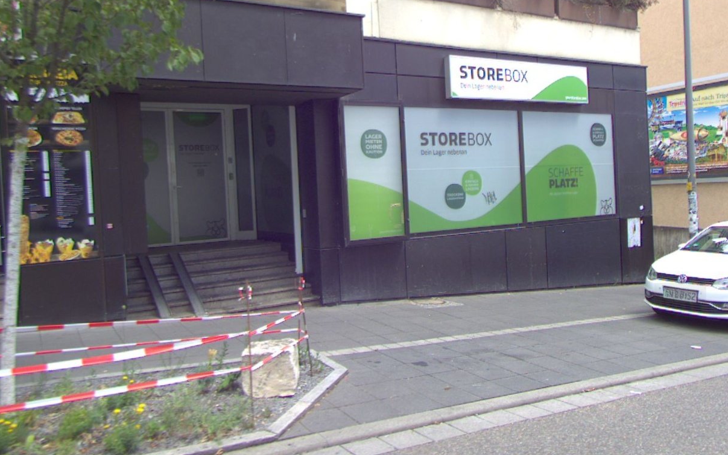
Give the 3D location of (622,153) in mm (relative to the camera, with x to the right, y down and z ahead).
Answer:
(5561, -1523, 12684)

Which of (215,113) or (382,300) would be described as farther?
(215,113)

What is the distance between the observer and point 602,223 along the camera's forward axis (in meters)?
12.5

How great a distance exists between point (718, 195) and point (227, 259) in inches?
609

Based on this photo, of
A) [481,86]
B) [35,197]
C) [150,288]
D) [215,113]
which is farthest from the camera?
[215,113]

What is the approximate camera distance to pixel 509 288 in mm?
10906

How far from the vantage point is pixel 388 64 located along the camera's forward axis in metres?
9.62

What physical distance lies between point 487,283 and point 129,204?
626 cm

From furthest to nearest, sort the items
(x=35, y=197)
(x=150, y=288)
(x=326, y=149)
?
(x=326, y=149) > (x=150, y=288) > (x=35, y=197)

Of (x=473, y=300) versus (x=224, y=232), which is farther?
(x=224, y=232)

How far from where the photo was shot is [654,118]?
1941cm

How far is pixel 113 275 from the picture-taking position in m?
7.65

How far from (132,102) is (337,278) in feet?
12.5

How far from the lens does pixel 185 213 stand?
11.2 meters

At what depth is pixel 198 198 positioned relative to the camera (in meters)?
11.3

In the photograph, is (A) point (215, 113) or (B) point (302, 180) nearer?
(B) point (302, 180)

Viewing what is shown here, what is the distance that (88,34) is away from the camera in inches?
151

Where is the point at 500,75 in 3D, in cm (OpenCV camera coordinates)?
(248, -266, 1069)

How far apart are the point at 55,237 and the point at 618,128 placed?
35.8 ft

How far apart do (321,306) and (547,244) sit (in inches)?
204

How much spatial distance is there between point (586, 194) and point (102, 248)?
927 centimetres

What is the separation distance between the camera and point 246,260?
983 cm

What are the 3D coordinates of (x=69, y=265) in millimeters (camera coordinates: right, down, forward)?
(-3646, 446, 7391)
